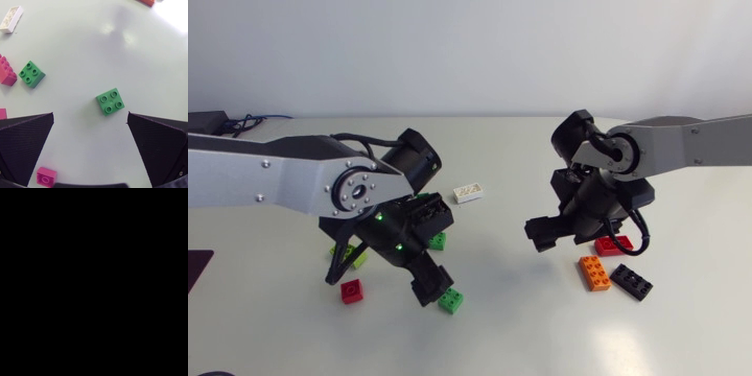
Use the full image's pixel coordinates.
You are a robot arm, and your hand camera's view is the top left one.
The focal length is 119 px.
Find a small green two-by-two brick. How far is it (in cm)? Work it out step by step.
Position in the image: (110, 100)
Edge pixels: (105, 92), (114, 112)
Apparent span = sqrt((114 - 105)**2 + (112 - 92)**2) = 22 px
Physical span ~ 3.1 cm
Distance from the camera = focal length * physical span / apparent span = 119 * 3.1 / 22 = 16.8 cm
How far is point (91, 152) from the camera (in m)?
0.170
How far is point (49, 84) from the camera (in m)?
0.185
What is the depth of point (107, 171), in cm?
16.4
